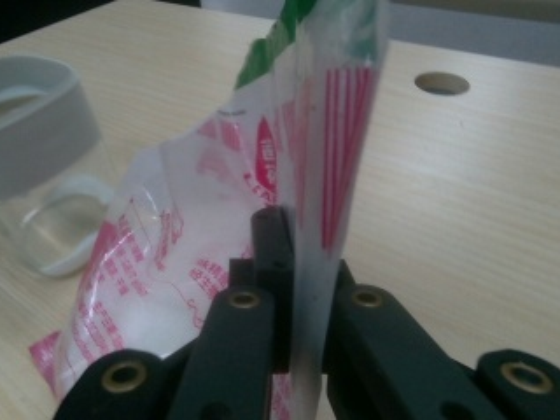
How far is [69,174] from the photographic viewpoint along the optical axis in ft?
0.621

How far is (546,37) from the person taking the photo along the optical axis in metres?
1.798

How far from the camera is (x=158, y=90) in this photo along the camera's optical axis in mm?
388

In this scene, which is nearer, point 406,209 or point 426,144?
point 406,209

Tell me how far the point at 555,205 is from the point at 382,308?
0.831 ft

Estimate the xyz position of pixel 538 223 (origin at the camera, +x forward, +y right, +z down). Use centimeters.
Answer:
(25.3, 16.1, 0.8)

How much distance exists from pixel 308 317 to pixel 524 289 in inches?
7.54

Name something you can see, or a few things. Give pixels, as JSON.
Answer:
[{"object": "bag", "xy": [296, 175]}]

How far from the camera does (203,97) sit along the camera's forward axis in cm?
37.6

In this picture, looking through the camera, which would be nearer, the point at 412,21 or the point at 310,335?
the point at 310,335

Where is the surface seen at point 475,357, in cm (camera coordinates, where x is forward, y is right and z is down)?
(19.2, 9.4, 7.1)

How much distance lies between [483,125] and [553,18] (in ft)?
4.667

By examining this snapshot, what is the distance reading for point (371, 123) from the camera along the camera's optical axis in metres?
0.336

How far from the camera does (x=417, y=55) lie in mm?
431

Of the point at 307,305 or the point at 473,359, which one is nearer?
the point at 307,305

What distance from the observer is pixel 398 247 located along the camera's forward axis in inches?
9.43

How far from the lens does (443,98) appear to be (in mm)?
363

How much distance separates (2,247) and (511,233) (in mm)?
331
